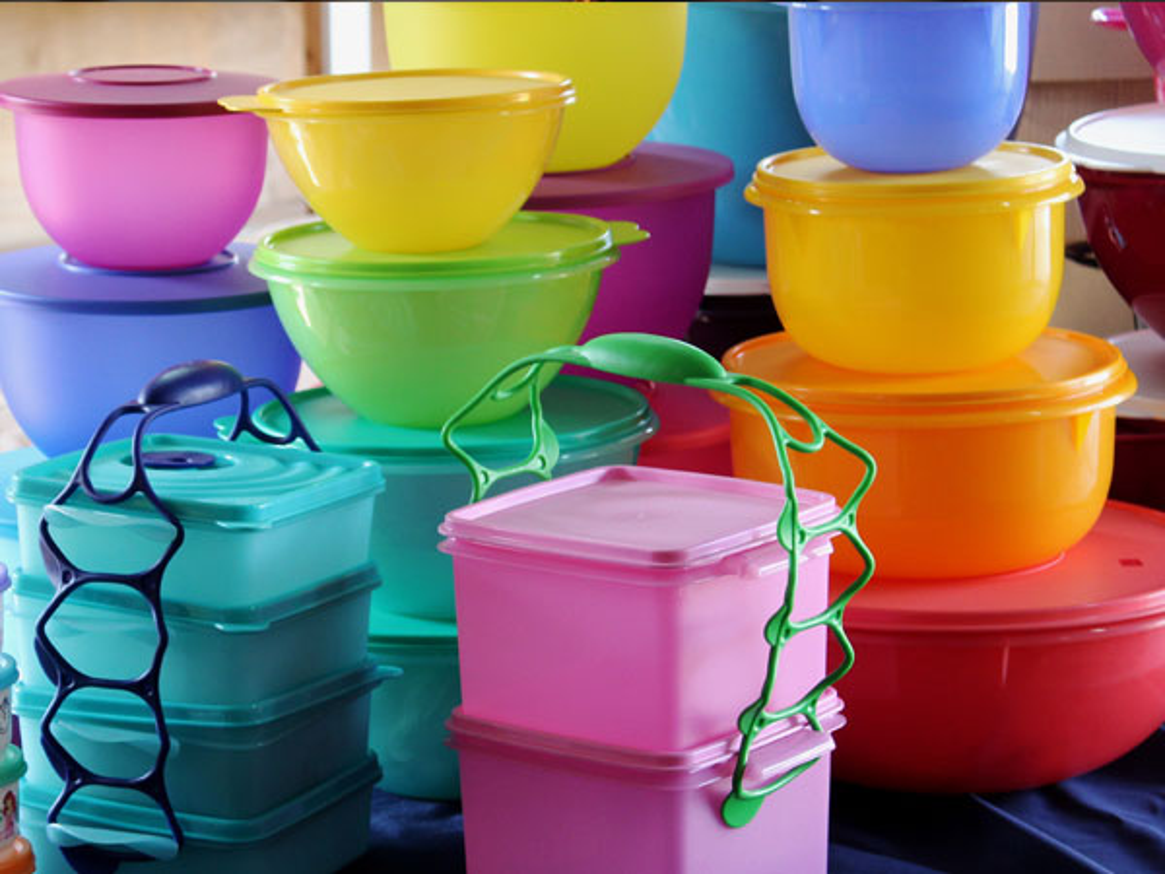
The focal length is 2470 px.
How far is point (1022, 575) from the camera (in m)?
1.37
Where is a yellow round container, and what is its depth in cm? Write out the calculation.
Location: (954, 449)
Opposite edges: (732, 437), (1109, 461)
Apparent span = √((1109 - 732)² + (461 - 437)²) = 378 px
True span ≈ 20.6 cm
Distance from the camera = focal length × true span / apparent span = 2470 × 20.6 / 378 = 134.6 cm
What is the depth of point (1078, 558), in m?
1.41
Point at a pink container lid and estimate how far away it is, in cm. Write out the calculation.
Location: (635, 517)
Opposite edges: (445, 521), (833, 509)
Apparent span = √((833 - 445)² + (521 - 509)²) = 388 px
True span ≈ 18.7 cm
Distance from the camera = focal length × true span / apparent span = 2470 × 18.7 / 388 = 119.0 cm
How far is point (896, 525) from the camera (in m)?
1.35
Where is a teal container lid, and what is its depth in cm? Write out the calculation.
Location: (492, 439)
Opposite edges: (220, 432), (655, 420)
Apparent span = √((655 - 220)² + (432 - 420)²) = 435 px
True span ≈ 24.7 cm
Distance from the camera = focal length × true span / apparent span = 2470 × 24.7 / 435 = 140.3 cm
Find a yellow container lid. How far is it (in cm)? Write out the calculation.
Location: (946, 395)
Opposite edges: (725, 399), (1132, 383)
Apparent span = √((1132 - 725)² + (399 - 383)²) = 407 px
True span ≈ 22.5 cm
Distance from the camera = focal length × true span / apparent span = 2470 × 22.5 / 407 = 136.5 cm
